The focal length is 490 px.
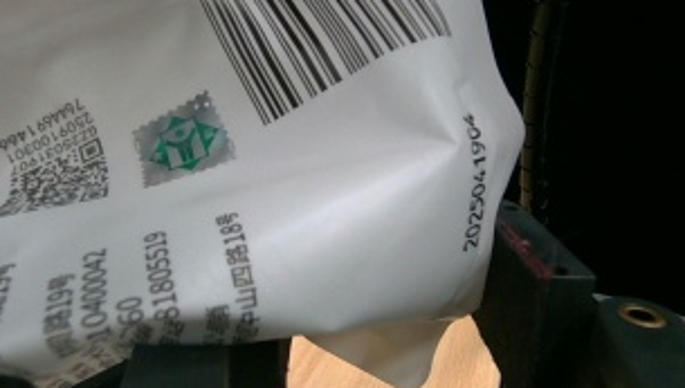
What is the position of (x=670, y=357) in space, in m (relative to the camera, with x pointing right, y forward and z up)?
(0.041, 0.061, -0.021)

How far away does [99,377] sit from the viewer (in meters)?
0.061

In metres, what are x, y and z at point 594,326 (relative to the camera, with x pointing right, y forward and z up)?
(0.036, 0.069, -0.019)

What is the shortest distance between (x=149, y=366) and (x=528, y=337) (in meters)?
0.053

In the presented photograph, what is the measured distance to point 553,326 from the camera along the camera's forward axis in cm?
7.1

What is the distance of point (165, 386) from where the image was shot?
5.5 centimetres

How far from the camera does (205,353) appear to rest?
0.201ft

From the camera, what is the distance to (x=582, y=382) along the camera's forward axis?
0.234 feet

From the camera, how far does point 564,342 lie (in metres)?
0.072

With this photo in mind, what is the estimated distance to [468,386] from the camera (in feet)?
0.799

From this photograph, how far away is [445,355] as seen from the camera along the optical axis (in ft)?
0.861

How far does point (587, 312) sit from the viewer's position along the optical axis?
71 mm

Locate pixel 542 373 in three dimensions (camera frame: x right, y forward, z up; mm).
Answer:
(30, 73, -27)
